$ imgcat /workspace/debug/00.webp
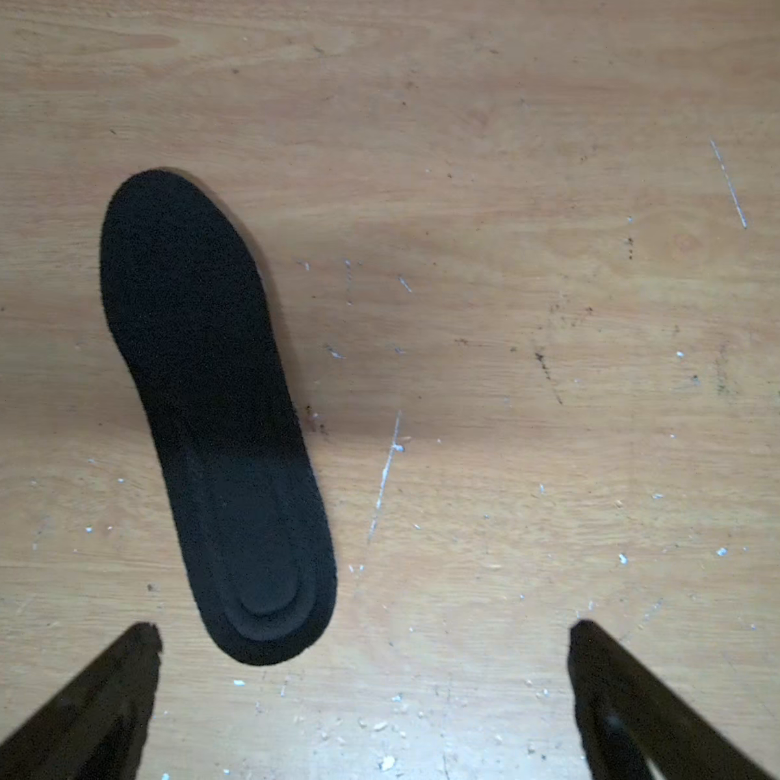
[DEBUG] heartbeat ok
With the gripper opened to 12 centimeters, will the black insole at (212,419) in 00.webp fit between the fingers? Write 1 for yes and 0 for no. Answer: 1
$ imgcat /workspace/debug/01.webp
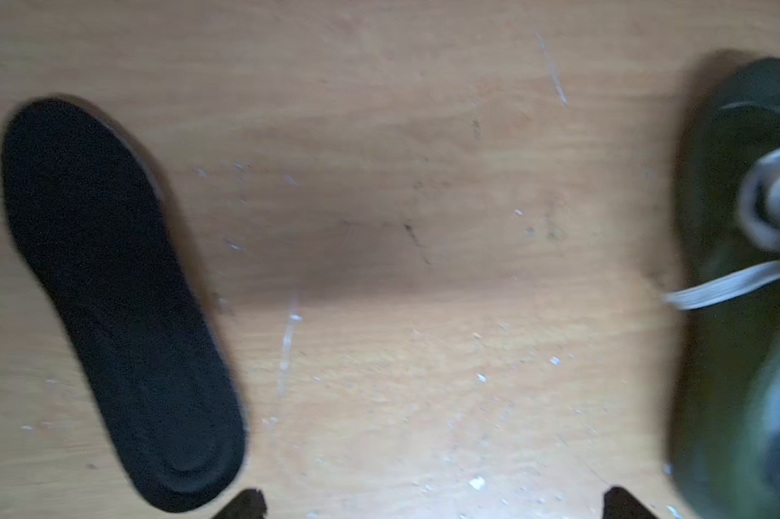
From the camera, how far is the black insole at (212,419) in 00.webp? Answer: 21.2 centimeters
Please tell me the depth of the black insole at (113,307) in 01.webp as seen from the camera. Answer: 20.6 centimeters
